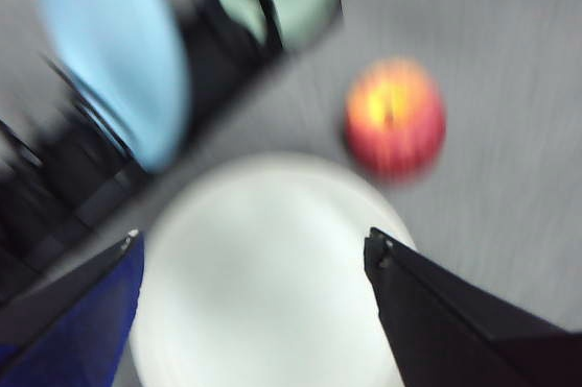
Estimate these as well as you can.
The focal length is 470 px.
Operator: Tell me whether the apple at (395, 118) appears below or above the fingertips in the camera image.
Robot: The apple at (395, 118) appears above the fingertips in the camera image.
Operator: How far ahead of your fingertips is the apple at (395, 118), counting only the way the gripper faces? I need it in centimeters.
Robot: Approx. 22.4 centimeters.
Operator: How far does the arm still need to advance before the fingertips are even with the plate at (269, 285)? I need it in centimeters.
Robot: Roughly 18.0 centimeters ahead of the tips.
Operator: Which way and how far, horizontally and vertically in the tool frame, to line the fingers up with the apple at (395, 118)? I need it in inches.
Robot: Shift 3.9 inches right and 1.1 inches down.
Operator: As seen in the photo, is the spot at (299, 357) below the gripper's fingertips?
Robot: Yes.
